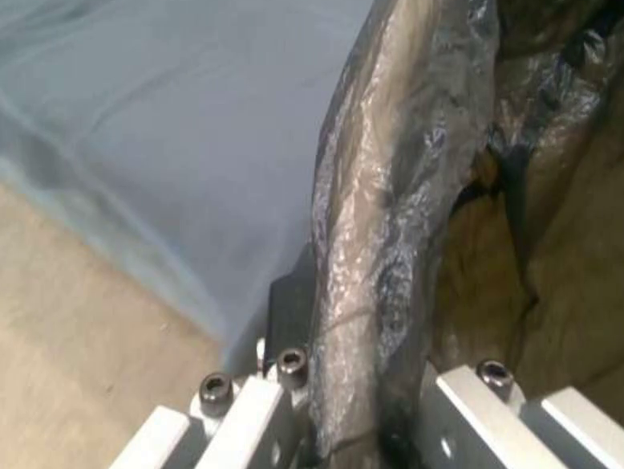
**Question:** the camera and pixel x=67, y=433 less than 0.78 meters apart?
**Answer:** Yes

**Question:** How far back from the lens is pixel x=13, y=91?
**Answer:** Approx. 0.407 meters

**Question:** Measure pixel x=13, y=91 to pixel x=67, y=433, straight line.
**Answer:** Approx. 0.324 meters

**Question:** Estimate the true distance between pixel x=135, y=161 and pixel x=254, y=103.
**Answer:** Approx. 0.114 meters

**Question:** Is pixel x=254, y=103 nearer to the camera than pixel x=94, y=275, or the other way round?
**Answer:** Pixel x=254, y=103

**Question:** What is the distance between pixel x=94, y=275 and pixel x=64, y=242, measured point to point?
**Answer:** Approx. 0.097 meters

